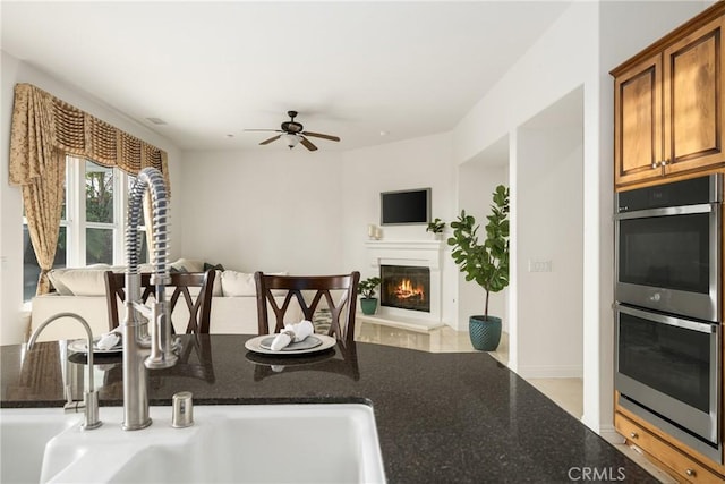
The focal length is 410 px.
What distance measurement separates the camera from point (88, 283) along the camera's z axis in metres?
3.56

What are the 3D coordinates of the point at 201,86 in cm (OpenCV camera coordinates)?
(-161, -155, 413)

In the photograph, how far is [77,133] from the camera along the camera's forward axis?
4.20m

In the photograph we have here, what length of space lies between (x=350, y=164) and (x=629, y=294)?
17.2 ft

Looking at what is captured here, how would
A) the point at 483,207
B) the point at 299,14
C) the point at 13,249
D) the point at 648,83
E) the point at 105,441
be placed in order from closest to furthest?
the point at 105,441
the point at 648,83
the point at 299,14
the point at 13,249
the point at 483,207

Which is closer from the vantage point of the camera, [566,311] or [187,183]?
[566,311]

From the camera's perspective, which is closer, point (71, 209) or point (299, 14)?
point (299, 14)

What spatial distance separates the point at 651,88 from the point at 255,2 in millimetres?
2402

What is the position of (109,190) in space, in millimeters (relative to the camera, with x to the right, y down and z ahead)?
(-3220, -648, 5250)

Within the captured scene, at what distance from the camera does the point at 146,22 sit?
2908 mm

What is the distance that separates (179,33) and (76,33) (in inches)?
30.7

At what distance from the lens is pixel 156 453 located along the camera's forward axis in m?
0.71

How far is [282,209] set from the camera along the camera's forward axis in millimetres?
7074

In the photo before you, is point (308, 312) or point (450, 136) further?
point (450, 136)

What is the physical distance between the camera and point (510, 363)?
3760 mm

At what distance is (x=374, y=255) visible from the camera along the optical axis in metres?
6.64

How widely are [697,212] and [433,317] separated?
4372 mm

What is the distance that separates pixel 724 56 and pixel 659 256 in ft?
3.05

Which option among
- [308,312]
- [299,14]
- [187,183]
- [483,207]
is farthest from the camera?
[187,183]

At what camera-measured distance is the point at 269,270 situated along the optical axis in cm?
707

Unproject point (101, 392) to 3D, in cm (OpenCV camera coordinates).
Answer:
(-56, 32, 89)

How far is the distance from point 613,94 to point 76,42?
3.88 meters

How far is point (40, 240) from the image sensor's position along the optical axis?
3.79m
